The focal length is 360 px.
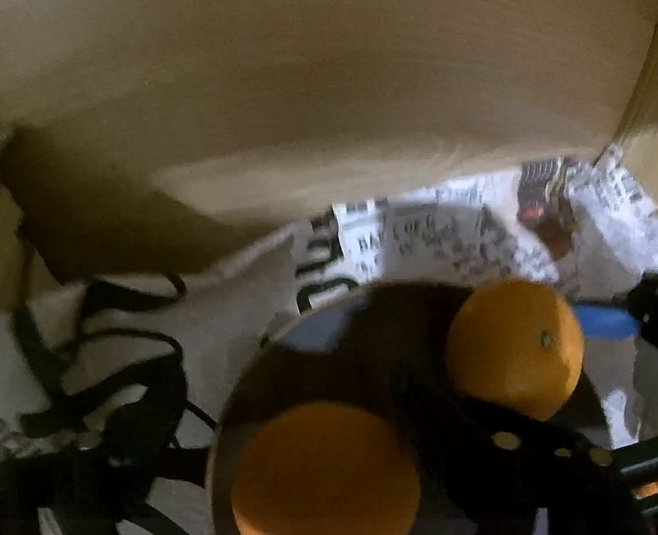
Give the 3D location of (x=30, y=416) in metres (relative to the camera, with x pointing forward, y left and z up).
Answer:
(0.071, 0.087, -0.044)

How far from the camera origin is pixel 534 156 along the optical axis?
0.813ft

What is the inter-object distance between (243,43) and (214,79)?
0.064 ft

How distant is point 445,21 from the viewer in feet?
0.466

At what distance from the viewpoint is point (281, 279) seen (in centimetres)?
16.8

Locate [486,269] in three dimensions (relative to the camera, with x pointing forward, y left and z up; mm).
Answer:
(227, -107, -1)

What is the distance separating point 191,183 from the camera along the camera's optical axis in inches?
6.48

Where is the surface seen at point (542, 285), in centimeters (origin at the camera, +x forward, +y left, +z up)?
(13.5, -9.2, -0.7)

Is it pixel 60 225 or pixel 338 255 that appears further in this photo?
pixel 338 255

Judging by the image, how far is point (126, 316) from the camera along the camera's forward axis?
0.104 metres

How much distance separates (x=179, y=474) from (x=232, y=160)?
5.78 inches

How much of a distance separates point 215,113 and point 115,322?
98 millimetres

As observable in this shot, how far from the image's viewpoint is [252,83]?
13.8 cm

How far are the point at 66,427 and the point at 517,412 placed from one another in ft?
0.519

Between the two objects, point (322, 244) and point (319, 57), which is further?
point (322, 244)

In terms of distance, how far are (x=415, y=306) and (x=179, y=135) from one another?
0.452ft

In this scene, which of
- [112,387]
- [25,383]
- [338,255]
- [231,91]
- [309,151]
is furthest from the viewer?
[338,255]

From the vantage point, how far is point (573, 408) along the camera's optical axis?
0.146 metres

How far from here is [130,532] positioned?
0.323 feet

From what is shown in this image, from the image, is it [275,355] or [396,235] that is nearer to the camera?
[275,355]

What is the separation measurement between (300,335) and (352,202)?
9.7 cm

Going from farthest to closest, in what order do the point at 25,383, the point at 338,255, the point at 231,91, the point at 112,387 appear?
the point at 338,255 > the point at 231,91 > the point at 112,387 > the point at 25,383

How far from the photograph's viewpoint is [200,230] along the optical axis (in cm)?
18.8
